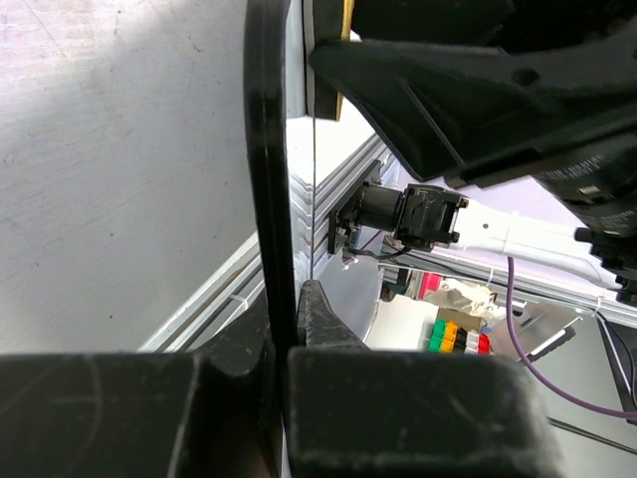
What's the distance from my viewpoint to the spot at 321,142?
A: 28.8 centimeters B: 40.9 centimeters
Answer: B
What's the distance from my viewpoint to the spot at 169,225?
A: 22.7 centimeters B: 32.8 centimeters C: 15.8 centimeters D: 47.2 centimeters
Answer: A
What's the distance from my viewpoint to the spot at 520,255?
A: 33.8 centimeters B: 48.0 centimeters
Answer: B
